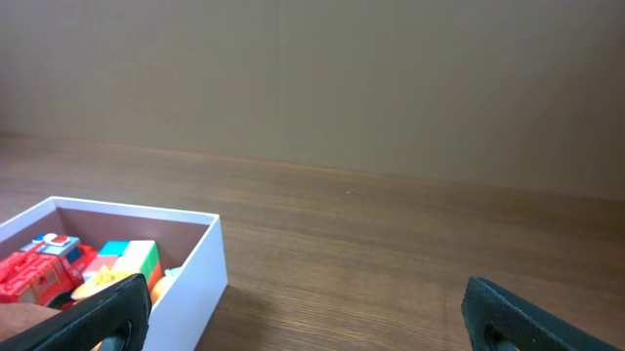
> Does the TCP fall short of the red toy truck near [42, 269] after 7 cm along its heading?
Yep
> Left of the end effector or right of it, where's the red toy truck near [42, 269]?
Left
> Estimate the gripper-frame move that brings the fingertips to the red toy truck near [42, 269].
Left 23.1 cm / down 11.5 cm / forward 13.8 cm
